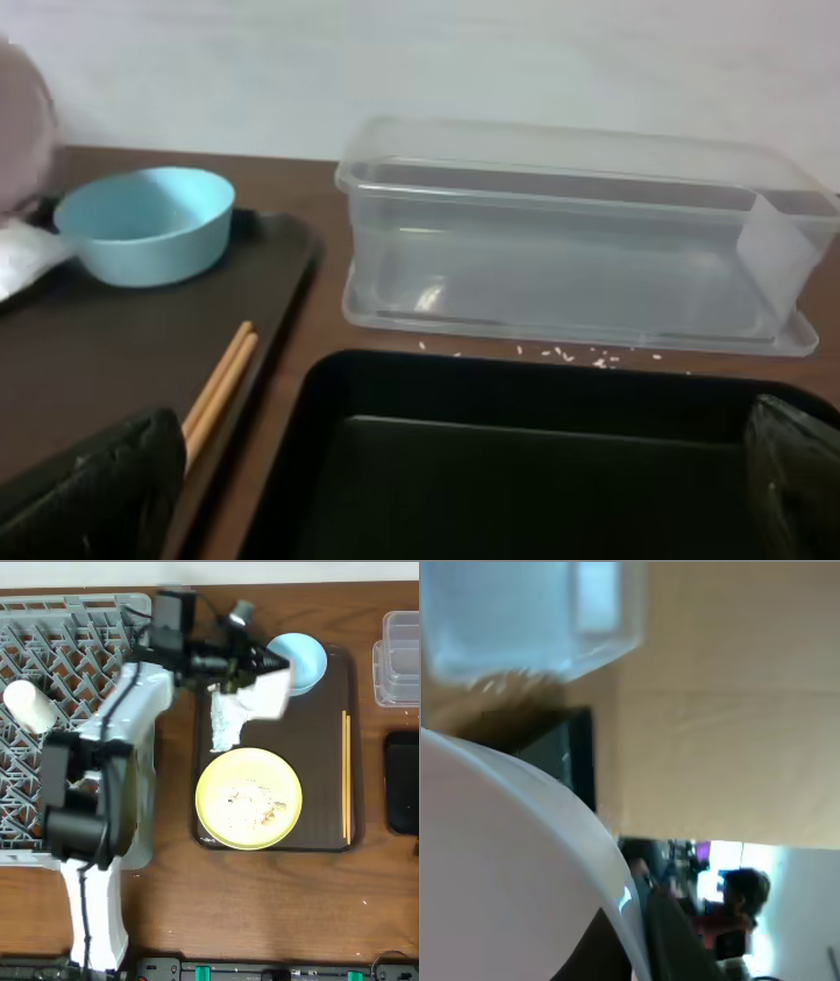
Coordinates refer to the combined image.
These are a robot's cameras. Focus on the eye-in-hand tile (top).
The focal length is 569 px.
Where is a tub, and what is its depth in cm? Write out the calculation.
Pixel: (576, 238)
Endpoints: (350, 219), (826, 254)
Size in pixels = sqrt((826 - 350)**2 + (254 - 219)**2) = 477 px
True size ~ 29.8 cm
Distance = focal length * true size / size in pixels = 569 * 29.8 / 477 = 35.5 cm
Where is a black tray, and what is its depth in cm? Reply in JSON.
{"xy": [561, 473], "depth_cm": 28.8}
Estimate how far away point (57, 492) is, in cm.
6.8
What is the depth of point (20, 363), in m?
0.33
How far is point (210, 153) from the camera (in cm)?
62.2
